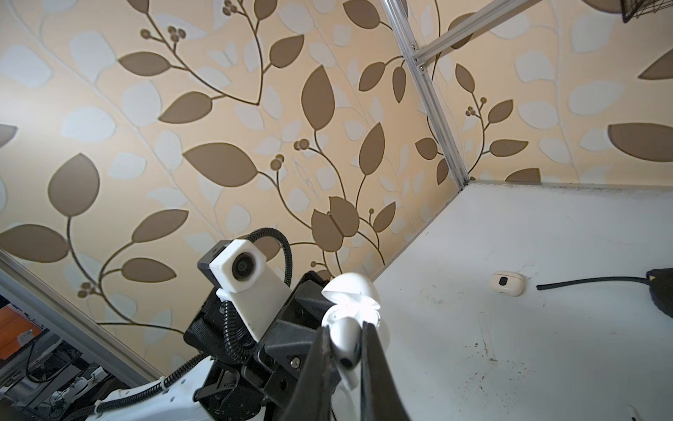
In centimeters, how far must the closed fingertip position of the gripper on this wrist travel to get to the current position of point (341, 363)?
0.8

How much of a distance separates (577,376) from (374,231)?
0.510 metres

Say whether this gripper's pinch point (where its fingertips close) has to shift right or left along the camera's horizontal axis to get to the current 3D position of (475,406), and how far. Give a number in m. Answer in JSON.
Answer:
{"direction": "right", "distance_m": 0.193}

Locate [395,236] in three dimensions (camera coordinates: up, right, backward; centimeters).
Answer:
(-10.1, 17.0, -79.4)

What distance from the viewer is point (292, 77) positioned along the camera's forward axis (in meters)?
0.604

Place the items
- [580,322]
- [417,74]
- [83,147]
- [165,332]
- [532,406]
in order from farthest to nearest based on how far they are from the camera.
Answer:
[417,74] → [165,332] → [83,147] → [580,322] → [532,406]

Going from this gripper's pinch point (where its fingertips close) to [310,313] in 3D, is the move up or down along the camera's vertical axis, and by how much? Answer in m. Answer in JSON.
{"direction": "down", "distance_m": 0.044}

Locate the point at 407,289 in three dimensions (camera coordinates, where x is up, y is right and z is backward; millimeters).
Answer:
(-201, 156, -595)

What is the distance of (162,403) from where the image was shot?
28.5 centimetres

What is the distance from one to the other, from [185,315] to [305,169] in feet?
1.441

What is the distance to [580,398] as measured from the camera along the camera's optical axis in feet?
0.986

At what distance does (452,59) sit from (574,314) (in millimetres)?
608

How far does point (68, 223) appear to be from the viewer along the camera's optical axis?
0.464m

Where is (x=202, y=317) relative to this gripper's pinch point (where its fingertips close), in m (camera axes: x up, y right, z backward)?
(-0.061, -0.149, -0.153)

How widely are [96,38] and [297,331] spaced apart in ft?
2.116

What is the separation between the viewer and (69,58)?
17.33 inches

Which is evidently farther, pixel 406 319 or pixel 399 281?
pixel 399 281

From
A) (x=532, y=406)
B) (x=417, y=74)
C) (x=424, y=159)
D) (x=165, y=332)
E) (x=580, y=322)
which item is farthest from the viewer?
(x=424, y=159)

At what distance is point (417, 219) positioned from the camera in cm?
82.5

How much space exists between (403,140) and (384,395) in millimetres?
767

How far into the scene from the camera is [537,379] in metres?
0.336

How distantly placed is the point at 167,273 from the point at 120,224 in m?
0.134

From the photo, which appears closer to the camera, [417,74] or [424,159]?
[417,74]

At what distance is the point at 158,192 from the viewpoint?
516mm

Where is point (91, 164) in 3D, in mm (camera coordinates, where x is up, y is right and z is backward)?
(74, -504, -468)

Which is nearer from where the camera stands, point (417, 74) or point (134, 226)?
point (134, 226)

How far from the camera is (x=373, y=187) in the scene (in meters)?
0.739
